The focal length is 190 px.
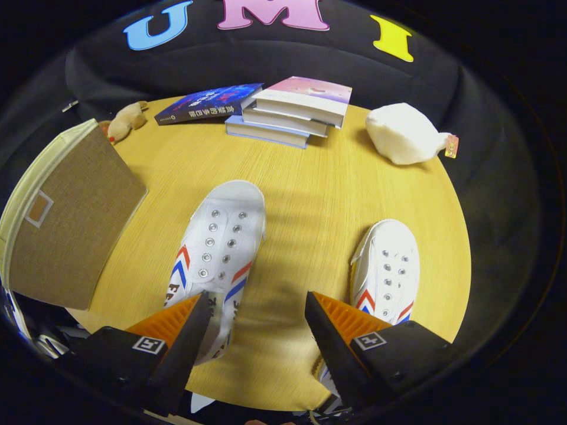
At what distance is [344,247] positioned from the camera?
233mm

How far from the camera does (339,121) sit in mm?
280

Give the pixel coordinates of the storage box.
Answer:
(70, 230)

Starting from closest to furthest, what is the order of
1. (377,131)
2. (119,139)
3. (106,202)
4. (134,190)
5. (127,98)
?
(106,202), (134,190), (377,131), (119,139), (127,98)

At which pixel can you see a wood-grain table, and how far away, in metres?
[324, 195], 0.283 metres

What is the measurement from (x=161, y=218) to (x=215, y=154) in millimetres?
163

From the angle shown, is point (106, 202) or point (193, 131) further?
point (193, 131)

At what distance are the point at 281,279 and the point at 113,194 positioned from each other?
0.26m

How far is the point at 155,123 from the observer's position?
0.41 metres

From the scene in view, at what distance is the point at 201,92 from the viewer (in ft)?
1.45

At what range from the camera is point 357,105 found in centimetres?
59.1

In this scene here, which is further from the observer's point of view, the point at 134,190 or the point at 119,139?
the point at 119,139

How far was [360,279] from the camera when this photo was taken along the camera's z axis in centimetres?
17.6

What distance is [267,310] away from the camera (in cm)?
18.3

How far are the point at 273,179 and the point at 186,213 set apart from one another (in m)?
0.14

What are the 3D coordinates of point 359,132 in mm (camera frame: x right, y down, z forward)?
(189, -221, 409)

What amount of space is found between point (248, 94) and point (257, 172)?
22.0cm

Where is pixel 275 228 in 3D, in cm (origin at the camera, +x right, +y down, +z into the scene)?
(-1.0, 2.4, 24.6)

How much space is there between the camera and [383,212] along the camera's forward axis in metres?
0.27
